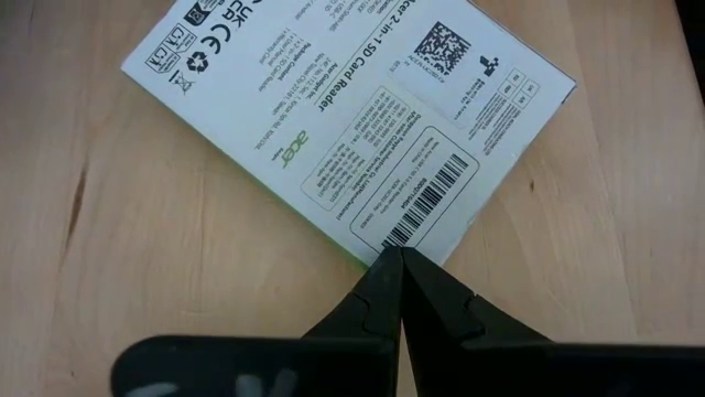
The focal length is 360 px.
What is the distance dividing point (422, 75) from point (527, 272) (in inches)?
2.72

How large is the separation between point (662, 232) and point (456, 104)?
81 millimetres

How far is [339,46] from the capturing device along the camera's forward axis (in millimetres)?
109

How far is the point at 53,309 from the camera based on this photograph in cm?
10.6

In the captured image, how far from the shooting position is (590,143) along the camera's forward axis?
0.393ft

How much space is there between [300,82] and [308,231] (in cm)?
4.6

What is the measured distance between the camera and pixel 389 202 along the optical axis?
0.343 ft

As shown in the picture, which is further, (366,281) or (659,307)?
(659,307)

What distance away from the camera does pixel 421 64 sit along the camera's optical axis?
4.17 inches

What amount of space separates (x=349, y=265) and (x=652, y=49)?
13.2 cm

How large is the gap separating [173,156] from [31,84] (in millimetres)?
55

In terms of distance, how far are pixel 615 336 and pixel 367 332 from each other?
96 mm

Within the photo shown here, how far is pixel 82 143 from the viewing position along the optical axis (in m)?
0.115

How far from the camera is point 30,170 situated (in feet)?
0.372

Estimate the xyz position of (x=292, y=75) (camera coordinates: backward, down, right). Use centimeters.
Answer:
(-10.8, -3.9, -1.9)

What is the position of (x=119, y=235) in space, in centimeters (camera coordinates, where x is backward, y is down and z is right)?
(-11.0, 1.0, -7.4)

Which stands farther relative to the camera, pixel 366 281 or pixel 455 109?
pixel 455 109

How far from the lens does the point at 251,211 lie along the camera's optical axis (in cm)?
11.3

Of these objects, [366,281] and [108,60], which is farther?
[108,60]

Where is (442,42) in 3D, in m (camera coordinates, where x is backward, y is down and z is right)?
(-0.106, -0.048, 0.026)

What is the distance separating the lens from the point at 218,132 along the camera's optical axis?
10.6 centimetres
